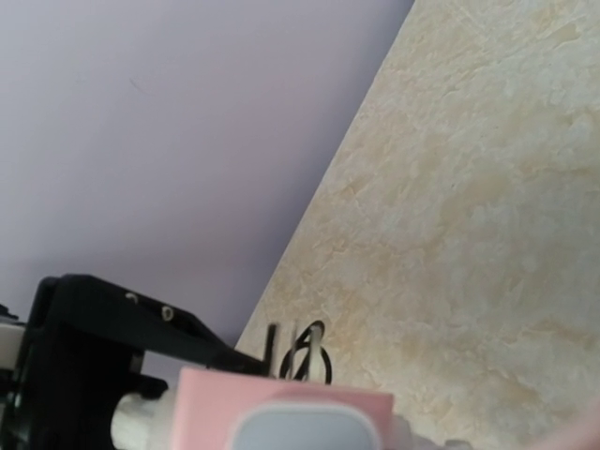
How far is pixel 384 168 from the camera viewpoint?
0.586 metres

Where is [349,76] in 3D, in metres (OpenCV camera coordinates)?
(0.087, -0.242, 0.754)

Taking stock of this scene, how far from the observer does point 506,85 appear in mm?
461

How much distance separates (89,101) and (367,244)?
415 mm

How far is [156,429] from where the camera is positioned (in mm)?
134

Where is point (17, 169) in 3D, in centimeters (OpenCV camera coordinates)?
(-37.6, -7.6, 58.9)

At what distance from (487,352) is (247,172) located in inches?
18.31

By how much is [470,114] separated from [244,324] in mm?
478

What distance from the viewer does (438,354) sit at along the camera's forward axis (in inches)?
15.40

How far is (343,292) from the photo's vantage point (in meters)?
0.544

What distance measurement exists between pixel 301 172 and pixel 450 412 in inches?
18.69

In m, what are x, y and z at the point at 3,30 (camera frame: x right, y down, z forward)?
(-0.385, -0.257, 0.545)

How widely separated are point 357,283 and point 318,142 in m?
0.300

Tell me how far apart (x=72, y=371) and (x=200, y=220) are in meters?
0.535

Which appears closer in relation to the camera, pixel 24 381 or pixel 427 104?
pixel 24 381

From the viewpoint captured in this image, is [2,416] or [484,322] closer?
[2,416]

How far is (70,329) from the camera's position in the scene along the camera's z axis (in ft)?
0.581

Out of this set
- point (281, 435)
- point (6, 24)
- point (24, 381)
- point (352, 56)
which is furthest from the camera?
point (352, 56)

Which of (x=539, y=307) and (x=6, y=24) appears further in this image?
(x=6, y=24)

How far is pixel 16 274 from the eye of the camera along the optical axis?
615mm

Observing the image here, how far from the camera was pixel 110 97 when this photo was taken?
2.033ft

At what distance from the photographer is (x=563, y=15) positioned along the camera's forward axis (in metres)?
0.428

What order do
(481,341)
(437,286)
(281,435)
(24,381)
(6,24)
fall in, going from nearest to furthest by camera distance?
(281,435) → (24,381) → (481,341) → (437,286) → (6,24)
